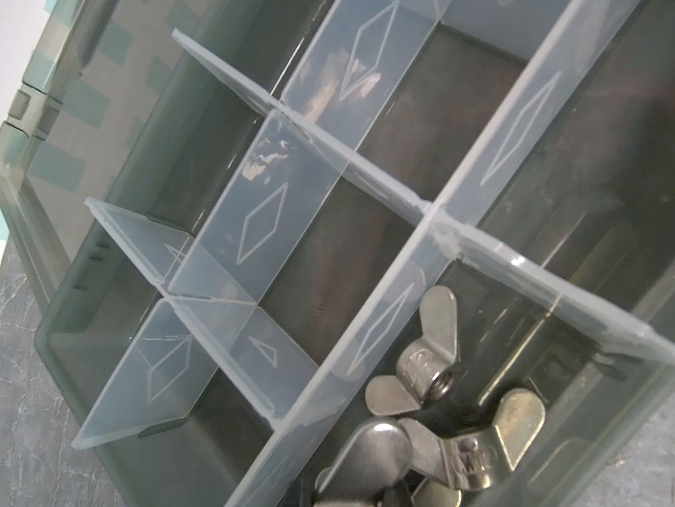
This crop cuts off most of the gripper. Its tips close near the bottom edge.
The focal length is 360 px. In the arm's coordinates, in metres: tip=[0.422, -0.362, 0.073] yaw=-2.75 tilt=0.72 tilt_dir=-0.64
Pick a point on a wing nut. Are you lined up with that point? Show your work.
Wing nut: at (374, 447)
Where the gripper would land, going straight down: (344, 505)
Offset right in the image ≈ 0.011 m
Offset up in the image ≈ 0.016 m
Image right, in the arm's axes = (cos(yaw), sin(yaw)) = (cos(-2.75), sin(-2.75)) = (-0.924, -0.382)
Image up, in the arm's axes = (-sin(yaw), cos(yaw)) = (0.382, -0.924)
Move = offset right × image right + offset up × image up = 0.011 × (-0.924, -0.382) + 0.016 × (0.382, -0.924) = (-0.004, -0.019) m
Goal = tip + move = (0.422, -0.362) + (-0.004, -0.019) = (0.418, -0.381) m
Distance to move = √((-0.004)² + (-0.019)²) = 0.019 m
Lined up (within 0.02 m)? 0.019 < 0.02, so yes
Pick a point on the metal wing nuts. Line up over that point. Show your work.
Metal wing nuts: at (432, 344)
Where the gripper would land, going straight down: (344, 505)
Offset right in the image ≈ 0.016 m
Offset up in the image ≈ 0.040 m
Image right, in the arm's axes = (cos(yaw), sin(yaw)) = (cos(-2.75), sin(-2.75)) = (-0.924, -0.382)
Image up, in the arm's axes = (-sin(yaw), cos(yaw)) = (0.382, -0.924)
Move = offset right × image right + offset up × image up = 0.016 × (-0.924, -0.382) + 0.040 × (0.382, -0.924) = (0.000, -0.043) m
Goal = tip + move = (0.422, -0.362) + (0.000, -0.043) = (0.422, -0.405) m
Distance to move = √(0.000² + (-0.043)²) = 0.043 m
Lined up before the move (within 0.02 m)? 0.043 ≥ 0.02, so no
